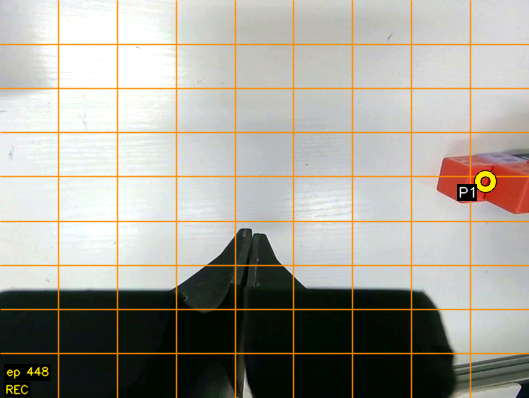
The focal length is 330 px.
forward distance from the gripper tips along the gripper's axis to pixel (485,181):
9.1 cm.
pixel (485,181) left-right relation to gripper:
Right.
